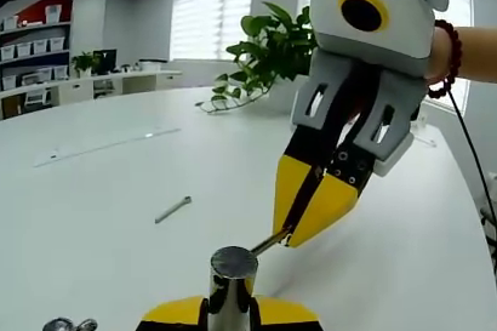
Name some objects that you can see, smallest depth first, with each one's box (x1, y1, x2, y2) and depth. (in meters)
1. green leafy plant: [198, 2, 315, 113], 0.646 m
2. white storage bin: [45, 5, 62, 24], 3.174 m
3. white storage bin: [36, 67, 52, 82], 3.572 m

